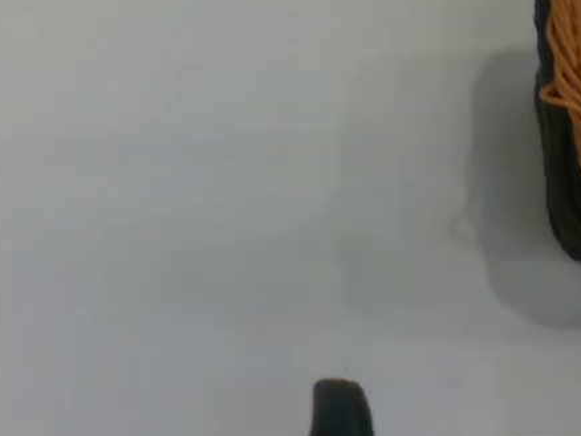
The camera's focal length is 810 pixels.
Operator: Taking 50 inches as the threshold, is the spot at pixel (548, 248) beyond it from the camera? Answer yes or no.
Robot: no
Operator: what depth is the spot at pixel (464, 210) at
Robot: 20.8 inches
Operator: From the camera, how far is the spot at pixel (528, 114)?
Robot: 22.1 inches
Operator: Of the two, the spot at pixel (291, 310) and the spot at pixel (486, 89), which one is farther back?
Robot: the spot at pixel (486, 89)
